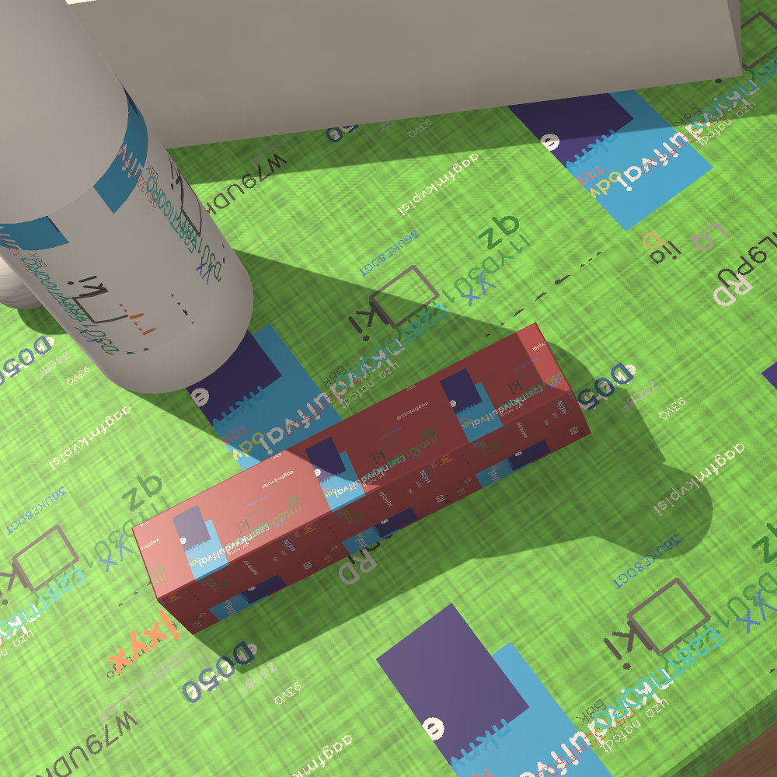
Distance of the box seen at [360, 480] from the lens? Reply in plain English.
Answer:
The z-distance from the camera to the box seen at [360, 480] is 32.3 inches.
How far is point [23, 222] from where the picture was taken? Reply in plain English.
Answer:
Point [23, 222] sits 31.3 inches from the camera.
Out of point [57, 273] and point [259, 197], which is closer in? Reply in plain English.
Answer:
Of point [57, 273] and point [259, 197], the one in front from the camera's view is point [57, 273].
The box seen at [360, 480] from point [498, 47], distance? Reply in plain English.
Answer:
Point [498, 47] lies at a distance from the box seen at [360, 480] of about 9.0 inches.
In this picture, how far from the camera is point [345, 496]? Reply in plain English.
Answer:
The range from the camera to point [345, 496] is 32.3 inches.
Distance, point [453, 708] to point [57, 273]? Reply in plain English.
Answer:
Between point [453, 708] and point [57, 273], the distance is 10.0 inches.
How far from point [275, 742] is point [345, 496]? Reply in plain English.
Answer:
The distance from point [345, 496] to point [275, 742] is 4.4 inches.
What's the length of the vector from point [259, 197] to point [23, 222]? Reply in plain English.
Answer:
The distance from point [259, 197] to point [23, 222] is 7.6 inches.
